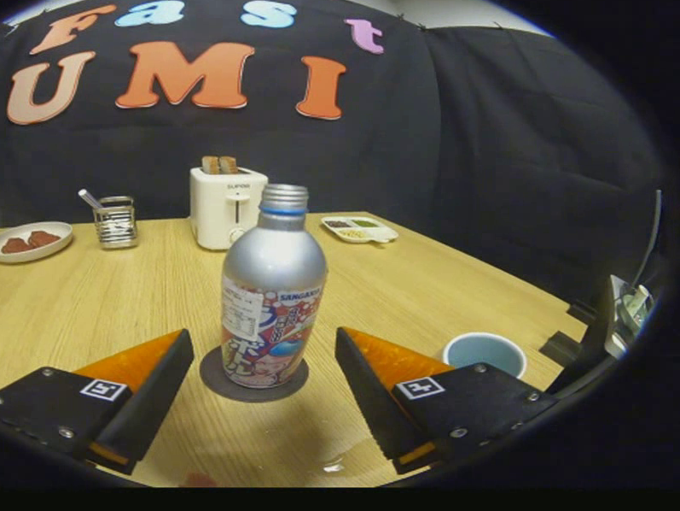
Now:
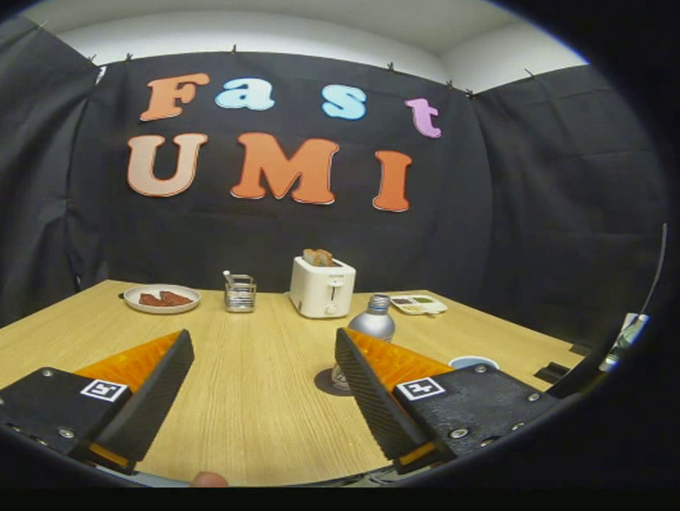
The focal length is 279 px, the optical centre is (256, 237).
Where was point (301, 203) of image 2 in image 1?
[204, 108]
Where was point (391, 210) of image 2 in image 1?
[319, 117]
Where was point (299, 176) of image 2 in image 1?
[201, 78]
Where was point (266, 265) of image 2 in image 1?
[160, 186]
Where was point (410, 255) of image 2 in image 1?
[344, 174]
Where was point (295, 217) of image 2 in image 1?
[197, 125]
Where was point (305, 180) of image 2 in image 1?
[210, 83]
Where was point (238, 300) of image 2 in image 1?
[116, 231]
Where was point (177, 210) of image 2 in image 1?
[56, 134]
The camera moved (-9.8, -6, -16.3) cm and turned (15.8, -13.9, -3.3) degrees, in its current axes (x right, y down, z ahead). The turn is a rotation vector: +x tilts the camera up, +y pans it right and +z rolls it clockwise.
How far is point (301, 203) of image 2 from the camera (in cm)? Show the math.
Match in image 1: (204, 108)
Lens distortion: too large to triangulate
Estimated depth: about 88.4 cm
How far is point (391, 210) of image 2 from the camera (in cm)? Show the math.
Match in image 1: (319, 117)
Lens distortion: too large to triangulate
Estimated depth: about 87.8 cm
